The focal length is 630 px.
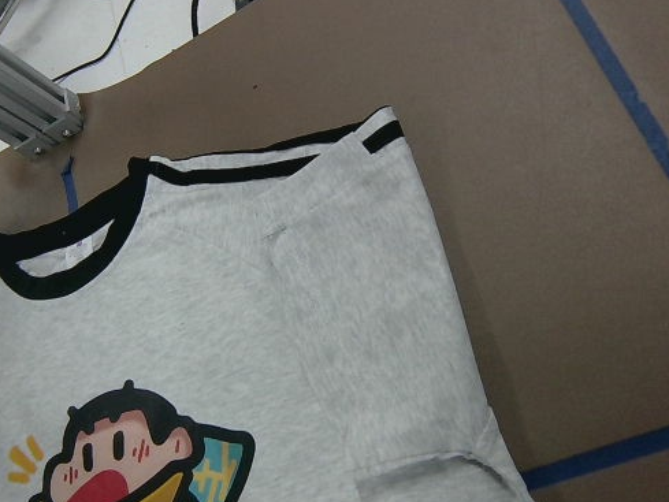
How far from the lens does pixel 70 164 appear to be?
536 millimetres

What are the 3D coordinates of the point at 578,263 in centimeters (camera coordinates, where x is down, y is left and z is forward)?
(0.7, -13.4, 35.7)

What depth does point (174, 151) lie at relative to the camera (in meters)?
0.498

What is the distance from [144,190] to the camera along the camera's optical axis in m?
0.489

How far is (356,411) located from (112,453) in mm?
184

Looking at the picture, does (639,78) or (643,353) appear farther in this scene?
(639,78)

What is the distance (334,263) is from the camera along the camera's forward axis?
0.409 m

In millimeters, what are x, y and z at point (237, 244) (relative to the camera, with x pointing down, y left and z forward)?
(-5, 69, 446)

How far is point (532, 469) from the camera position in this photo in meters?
0.332

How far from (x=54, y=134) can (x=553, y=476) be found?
1.514 feet

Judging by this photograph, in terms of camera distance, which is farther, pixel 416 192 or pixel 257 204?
pixel 257 204

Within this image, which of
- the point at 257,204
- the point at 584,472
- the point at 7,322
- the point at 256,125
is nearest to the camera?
the point at 584,472

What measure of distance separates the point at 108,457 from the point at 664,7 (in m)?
0.456

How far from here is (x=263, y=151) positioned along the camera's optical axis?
1.516 ft

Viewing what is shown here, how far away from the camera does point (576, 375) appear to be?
0.339 metres

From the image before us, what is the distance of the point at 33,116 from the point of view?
1.681 feet

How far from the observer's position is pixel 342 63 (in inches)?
18.17

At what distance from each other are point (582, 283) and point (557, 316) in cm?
2.2

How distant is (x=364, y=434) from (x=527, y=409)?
9.1 centimetres

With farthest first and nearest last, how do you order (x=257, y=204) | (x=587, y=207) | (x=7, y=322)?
(x=7, y=322), (x=257, y=204), (x=587, y=207)

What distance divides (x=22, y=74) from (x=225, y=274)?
9.23 inches

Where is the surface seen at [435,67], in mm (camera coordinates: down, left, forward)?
(-123, -67, 431)

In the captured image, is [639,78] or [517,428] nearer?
[517,428]
